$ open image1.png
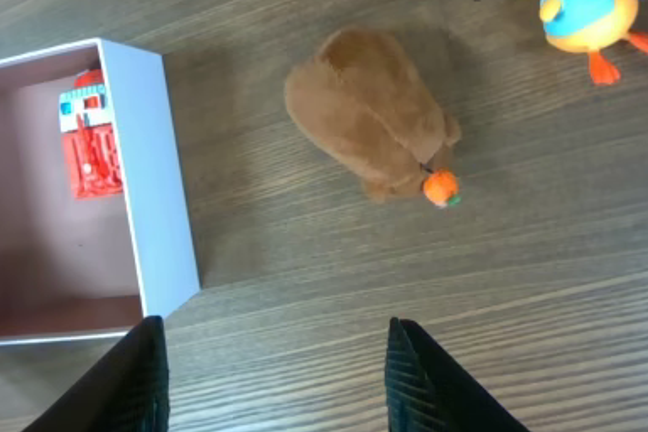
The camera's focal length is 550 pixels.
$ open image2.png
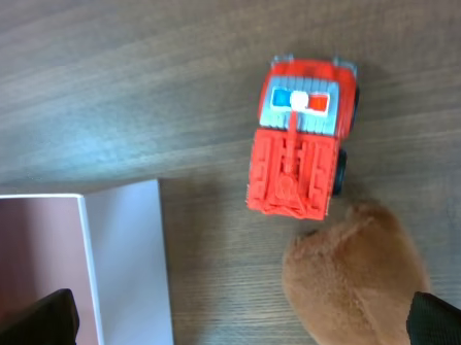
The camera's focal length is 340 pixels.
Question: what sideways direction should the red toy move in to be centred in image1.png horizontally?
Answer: Right.

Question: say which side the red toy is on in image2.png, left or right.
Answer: Right.

